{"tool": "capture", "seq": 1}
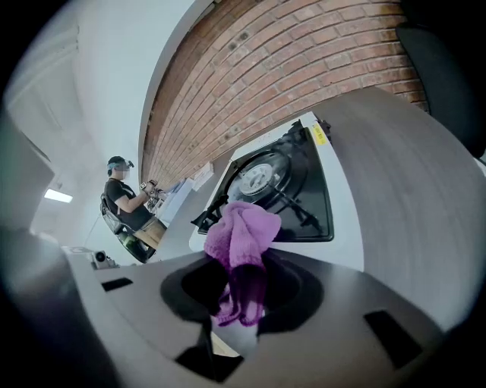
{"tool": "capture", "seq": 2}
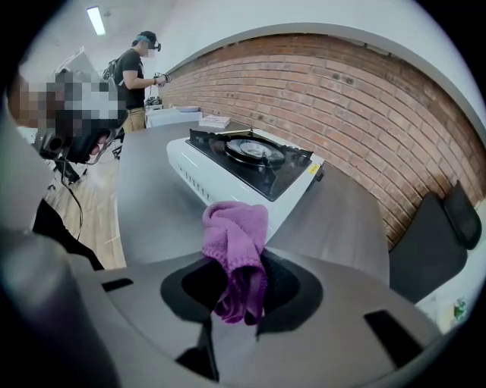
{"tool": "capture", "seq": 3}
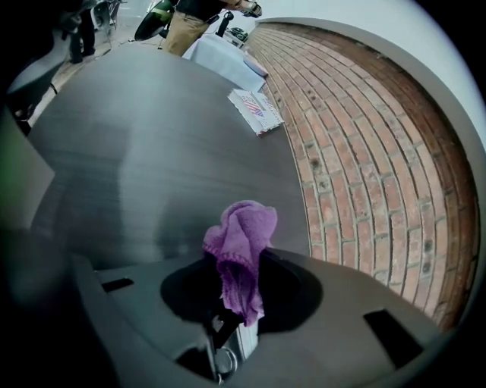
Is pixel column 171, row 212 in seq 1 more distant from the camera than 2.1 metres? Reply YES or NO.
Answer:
NO
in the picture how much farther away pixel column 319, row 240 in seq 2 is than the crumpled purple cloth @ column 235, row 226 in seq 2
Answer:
about 0.090 metres
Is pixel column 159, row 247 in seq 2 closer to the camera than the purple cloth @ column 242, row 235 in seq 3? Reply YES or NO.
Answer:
NO
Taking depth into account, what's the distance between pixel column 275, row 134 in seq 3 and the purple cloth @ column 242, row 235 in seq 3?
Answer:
about 0.491 metres
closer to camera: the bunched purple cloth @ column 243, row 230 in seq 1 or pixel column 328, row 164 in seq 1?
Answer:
the bunched purple cloth @ column 243, row 230 in seq 1
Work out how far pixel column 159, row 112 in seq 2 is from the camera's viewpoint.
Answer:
about 1.041 metres
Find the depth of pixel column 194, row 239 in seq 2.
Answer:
about 0.155 metres
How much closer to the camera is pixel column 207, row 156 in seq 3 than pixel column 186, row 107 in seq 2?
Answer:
0.863 metres
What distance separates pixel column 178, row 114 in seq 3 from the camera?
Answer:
about 0.195 metres
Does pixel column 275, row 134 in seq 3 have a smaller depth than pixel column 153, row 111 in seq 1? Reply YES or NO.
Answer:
YES
